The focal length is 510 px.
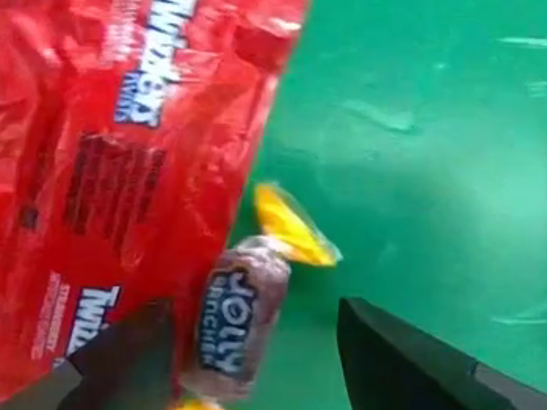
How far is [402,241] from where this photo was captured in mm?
116

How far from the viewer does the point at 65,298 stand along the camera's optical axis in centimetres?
9.4

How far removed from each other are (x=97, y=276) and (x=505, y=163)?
0.089 m

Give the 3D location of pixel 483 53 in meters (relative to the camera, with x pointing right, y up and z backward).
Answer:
(0.042, 0.031, -0.110)

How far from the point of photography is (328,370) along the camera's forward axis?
0.392ft

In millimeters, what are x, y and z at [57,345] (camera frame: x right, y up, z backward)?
(-43, -28, -94)

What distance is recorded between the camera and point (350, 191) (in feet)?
0.364

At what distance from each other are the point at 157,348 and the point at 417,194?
0.065 metres

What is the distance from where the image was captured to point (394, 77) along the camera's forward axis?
0.353 feet

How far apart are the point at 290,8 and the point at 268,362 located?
7.6 centimetres

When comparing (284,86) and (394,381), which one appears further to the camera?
(284,86)

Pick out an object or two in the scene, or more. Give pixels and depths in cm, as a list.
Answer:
- red packet [104, 168]: 9.2 cm
- yellow-ended sweet [237, 312]: 9.8 cm

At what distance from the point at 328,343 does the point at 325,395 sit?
0.046 feet

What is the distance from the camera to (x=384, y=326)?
0.089 metres

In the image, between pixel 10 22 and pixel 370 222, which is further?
pixel 370 222

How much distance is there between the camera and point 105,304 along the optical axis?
0.096 metres

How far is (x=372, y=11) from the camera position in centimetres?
10.4
